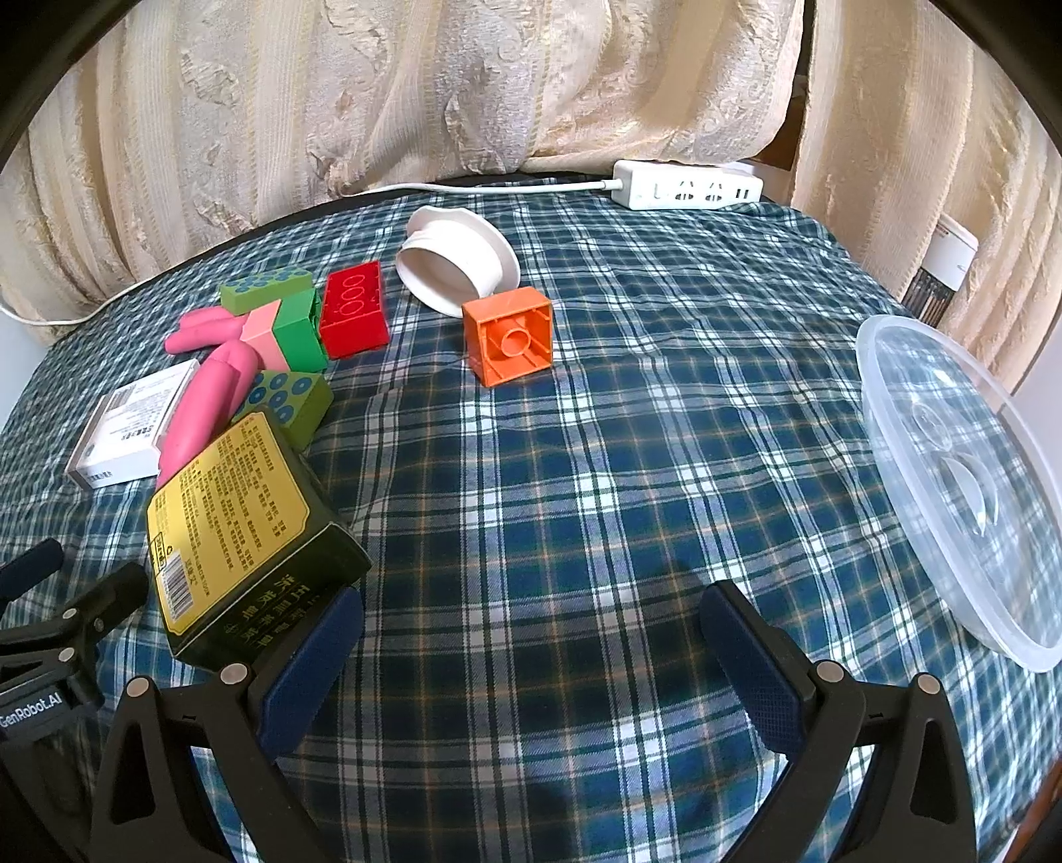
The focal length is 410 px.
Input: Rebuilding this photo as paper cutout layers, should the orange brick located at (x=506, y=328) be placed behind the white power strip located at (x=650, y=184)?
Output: no
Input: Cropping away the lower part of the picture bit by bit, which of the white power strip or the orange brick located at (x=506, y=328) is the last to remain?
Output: the white power strip
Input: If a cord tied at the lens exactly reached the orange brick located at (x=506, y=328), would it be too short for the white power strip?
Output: yes
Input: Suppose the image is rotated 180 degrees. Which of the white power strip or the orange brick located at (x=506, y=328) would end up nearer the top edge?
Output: the orange brick
